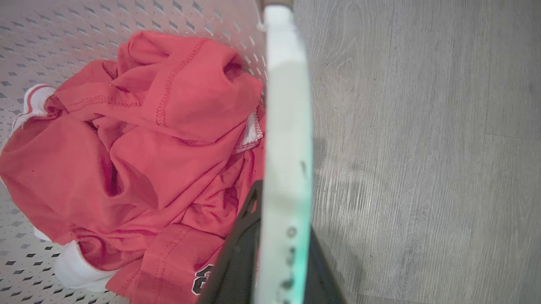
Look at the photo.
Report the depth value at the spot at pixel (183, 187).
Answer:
About 14.2 cm
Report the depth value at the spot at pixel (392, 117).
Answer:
About 36.0 cm
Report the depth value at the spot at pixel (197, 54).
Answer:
About 11.3 cm
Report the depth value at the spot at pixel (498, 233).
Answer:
About 33.1 cm
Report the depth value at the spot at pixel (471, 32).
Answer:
About 35.7 cm
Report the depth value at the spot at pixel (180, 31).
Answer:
About 13.6 cm
